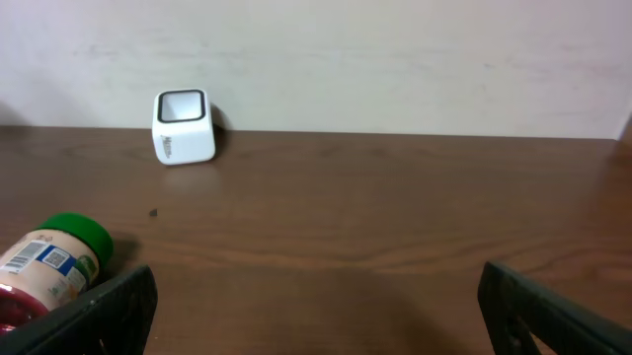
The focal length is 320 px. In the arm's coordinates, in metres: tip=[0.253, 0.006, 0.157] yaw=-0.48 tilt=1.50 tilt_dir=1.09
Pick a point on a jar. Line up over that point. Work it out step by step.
Jar: pixel (51, 264)
Spot straight below the gripper: below the picture
Offset right in the picture ~ -0.204 m
Offset up in the picture ~ 0.112 m
Picture right, in the arm's axes = (cos(yaw), sin(yaw)) = (cos(-0.48), sin(-0.48)) = (0.887, -0.462)
Picture up, in the arm's axes = (-sin(yaw), cos(yaw)) = (0.462, 0.887)
Move = offset right * picture right + offset up * picture up = -0.204 * (0.887, -0.462) + 0.112 * (0.462, 0.887) = (-0.129, 0.194) m
New position = tip + move = (0.253, 0.006) + (-0.129, 0.194) = (0.124, 0.200) m
Length of the move = sqrt((-0.129)**2 + 0.194**2) = 0.233 m
Lined up already (within 0.02 m)? 0.233 >= 0.02, so no
